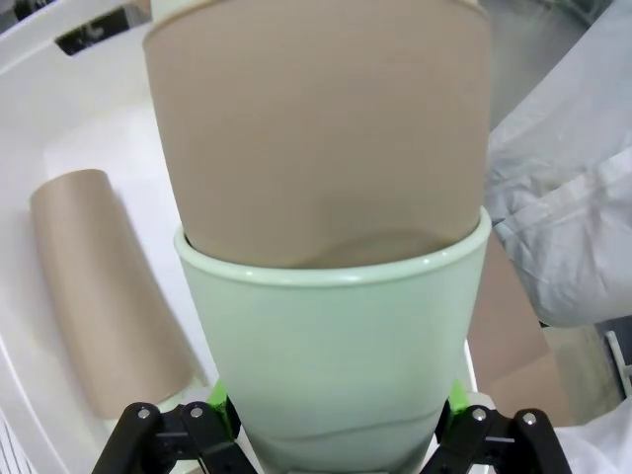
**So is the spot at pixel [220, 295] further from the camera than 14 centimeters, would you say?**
no

